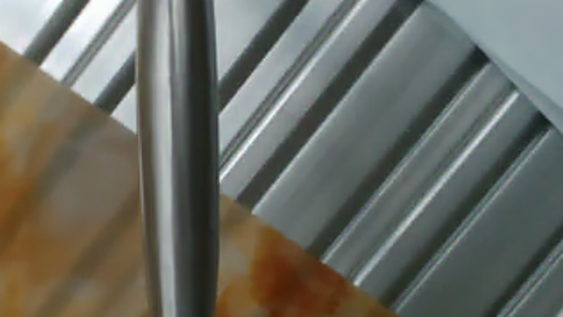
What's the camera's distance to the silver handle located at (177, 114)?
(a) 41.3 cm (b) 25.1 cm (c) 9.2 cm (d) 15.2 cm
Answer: d
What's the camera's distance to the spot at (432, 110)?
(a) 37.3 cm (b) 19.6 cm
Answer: a
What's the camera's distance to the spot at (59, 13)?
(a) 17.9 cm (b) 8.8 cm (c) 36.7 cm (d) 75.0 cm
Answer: c
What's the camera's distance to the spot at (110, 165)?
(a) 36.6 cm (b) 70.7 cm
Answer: a
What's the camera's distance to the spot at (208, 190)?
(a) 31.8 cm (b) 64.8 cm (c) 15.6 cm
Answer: c
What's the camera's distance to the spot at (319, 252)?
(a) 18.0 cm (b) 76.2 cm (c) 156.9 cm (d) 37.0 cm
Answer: d
